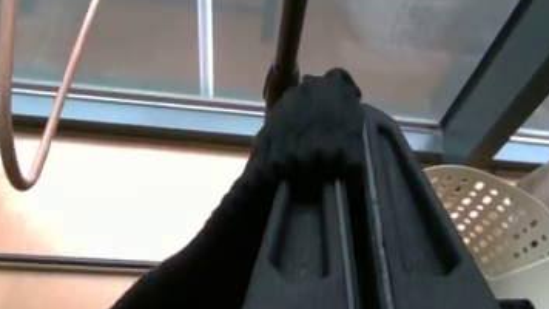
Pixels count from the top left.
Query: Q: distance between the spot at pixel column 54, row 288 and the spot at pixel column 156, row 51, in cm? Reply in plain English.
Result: The actual distance between the spot at pixel column 54, row 288 and the spot at pixel column 156, row 51 is close to 59.3 cm.
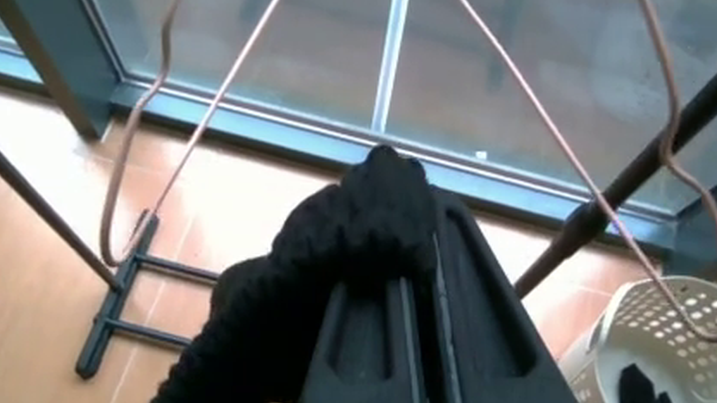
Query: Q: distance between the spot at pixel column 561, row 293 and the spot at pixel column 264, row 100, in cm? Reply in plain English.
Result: The actual distance between the spot at pixel column 561, row 293 and the spot at pixel column 264, row 100 is close to 89.9 cm.
